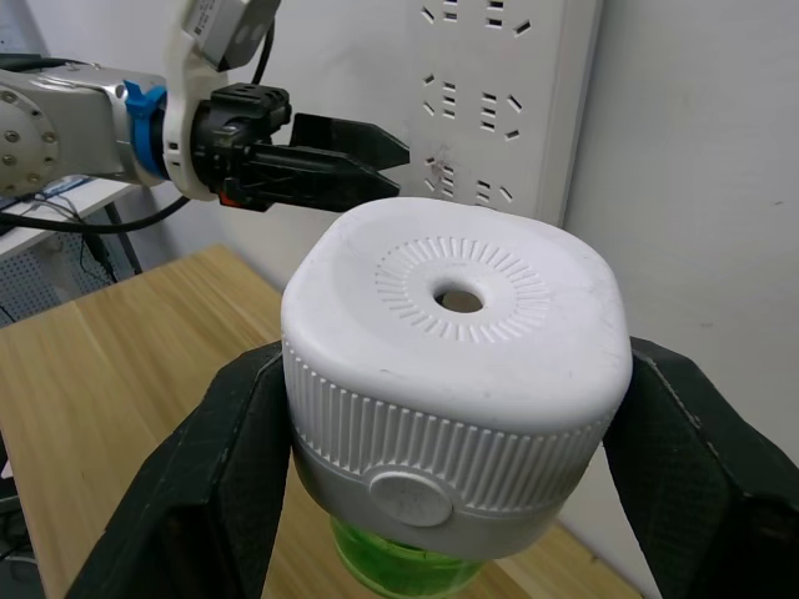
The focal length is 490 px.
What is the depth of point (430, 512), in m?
0.073
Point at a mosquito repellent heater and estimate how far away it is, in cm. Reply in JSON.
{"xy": [455, 337], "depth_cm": 7.3}
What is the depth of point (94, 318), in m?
0.597
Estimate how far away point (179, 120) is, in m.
0.225
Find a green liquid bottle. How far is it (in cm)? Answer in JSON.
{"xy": [400, 562], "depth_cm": 9.2}
